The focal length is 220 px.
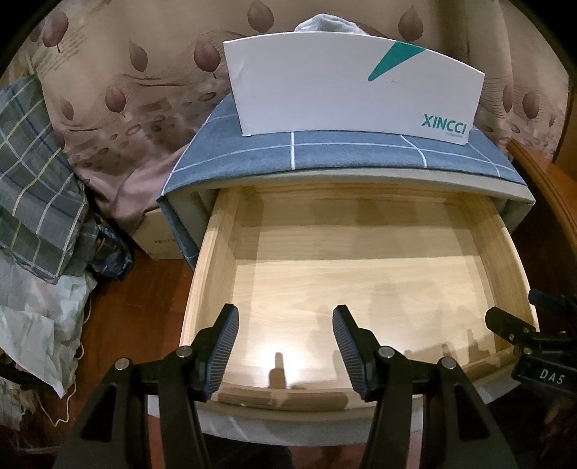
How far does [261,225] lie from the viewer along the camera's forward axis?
318 mm

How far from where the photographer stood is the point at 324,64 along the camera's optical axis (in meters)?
0.149

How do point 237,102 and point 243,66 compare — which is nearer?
point 243,66

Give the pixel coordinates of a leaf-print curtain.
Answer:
[108,90]

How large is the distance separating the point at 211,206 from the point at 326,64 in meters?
0.207

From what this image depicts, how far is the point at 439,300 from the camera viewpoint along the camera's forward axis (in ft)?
0.750

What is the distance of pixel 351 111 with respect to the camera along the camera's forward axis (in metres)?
0.189

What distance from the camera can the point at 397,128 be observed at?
0.197 meters

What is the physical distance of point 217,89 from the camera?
1.314 ft

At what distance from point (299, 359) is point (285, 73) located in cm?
28.6

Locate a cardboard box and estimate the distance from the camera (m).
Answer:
(158,234), 0.561 m

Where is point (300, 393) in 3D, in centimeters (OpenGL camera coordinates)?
(1.1, -10.6, -13.8)

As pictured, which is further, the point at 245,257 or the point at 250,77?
the point at 245,257

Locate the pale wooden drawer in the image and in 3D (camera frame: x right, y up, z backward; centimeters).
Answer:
(361, 284), at (9.2, -4.4, -25.6)

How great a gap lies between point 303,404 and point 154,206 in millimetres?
541

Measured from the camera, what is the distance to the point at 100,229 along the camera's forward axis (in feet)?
1.696

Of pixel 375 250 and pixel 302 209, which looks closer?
pixel 375 250

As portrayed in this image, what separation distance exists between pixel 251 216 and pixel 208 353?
10.62 inches

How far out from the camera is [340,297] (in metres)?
0.249

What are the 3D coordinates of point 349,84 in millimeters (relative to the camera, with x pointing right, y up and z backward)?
(61, 157, -164)

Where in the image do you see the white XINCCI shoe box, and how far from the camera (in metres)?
(346, 87), 0.167 metres

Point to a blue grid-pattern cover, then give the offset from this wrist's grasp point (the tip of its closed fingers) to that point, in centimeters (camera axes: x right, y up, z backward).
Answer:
[346,155], offset (5.2, 11.3, -4.1)

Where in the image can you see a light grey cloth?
(329, 24)
